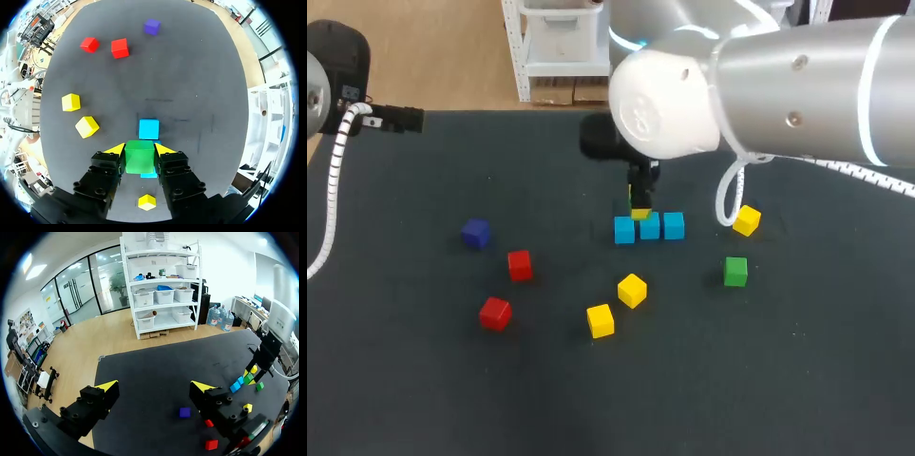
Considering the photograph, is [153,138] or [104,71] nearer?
[153,138]

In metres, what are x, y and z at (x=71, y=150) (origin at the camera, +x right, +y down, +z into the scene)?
(-0.176, 0.105, 0.180)

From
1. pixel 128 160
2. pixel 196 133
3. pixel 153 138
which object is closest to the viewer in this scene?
pixel 128 160

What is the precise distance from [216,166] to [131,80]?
0.30 metres

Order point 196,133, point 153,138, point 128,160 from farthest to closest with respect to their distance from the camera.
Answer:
1. point 196,133
2. point 153,138
3. point 128,160

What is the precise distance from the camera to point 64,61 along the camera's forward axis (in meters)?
0.19

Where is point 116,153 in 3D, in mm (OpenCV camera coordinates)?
(-24, 40, 79)

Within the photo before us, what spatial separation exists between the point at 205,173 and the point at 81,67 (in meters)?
0.40

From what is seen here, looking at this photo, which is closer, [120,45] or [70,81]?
[120,45]

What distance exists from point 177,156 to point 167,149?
0.052 feet

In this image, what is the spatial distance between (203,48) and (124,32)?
0.20 meters

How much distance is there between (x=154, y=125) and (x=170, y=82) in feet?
0.30

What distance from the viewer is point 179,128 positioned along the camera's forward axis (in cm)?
17.7

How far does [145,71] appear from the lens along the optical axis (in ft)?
0.61

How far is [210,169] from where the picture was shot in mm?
168

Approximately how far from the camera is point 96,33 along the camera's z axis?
196 mm

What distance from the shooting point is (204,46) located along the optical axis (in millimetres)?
184

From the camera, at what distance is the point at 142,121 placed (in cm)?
15.1

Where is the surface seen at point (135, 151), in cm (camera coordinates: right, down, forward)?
(-0.7, 4.1, 8.7)

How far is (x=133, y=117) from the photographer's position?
181 mm

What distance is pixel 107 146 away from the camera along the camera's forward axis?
179mm

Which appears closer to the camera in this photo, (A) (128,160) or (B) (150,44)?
(A) (128,160)

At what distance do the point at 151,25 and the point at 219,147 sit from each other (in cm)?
32.6
